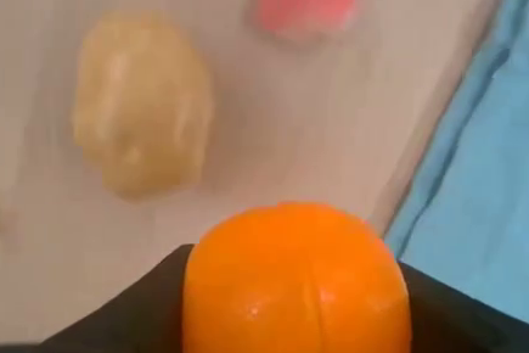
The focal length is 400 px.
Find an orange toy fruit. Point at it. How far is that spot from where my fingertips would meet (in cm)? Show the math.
Where the fingertips would meet: pixel (275, 273), depth ≈ 10.9 cm
Orange toy fruit: pixel (296, 325), depth ≈ 7.3 cm
Forward = object depth − fingertip depth = 7.3 − 10.9 = -3.6 cm
Right of the fingertips ≈ 0.0 cm
Down from the fingertips ≈ 0.4 cm
Straight-line distance = √(forward² + right² + down²) = √((-3.6)² + 0.0² + 0.4²) = 3.6 cm
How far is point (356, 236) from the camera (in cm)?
8.4
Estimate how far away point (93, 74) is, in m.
0.114
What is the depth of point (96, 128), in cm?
11.4
